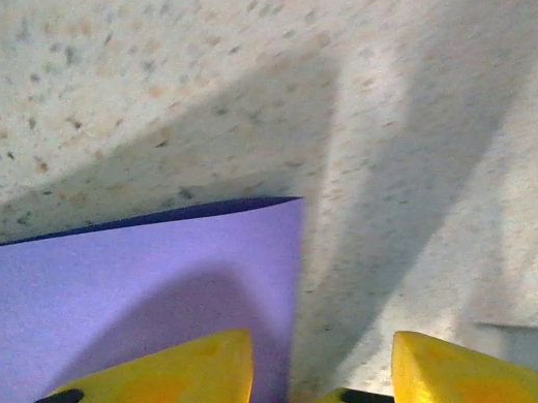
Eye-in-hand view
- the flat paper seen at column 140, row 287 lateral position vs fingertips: left: 2.1 inches
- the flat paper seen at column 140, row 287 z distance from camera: 4.6 inches
